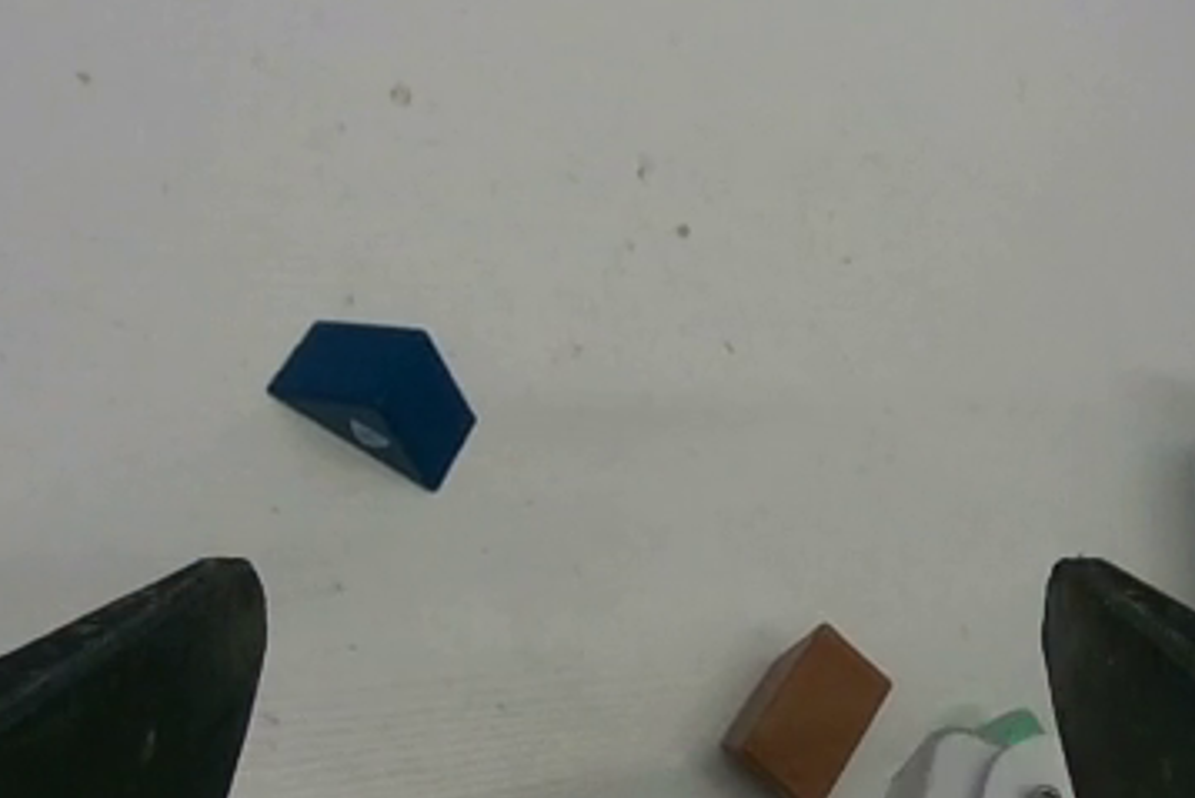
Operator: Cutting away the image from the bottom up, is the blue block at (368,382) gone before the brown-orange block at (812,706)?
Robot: No
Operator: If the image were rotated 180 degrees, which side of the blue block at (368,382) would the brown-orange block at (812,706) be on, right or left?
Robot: Left
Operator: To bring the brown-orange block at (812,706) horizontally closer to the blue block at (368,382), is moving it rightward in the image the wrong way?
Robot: Yes
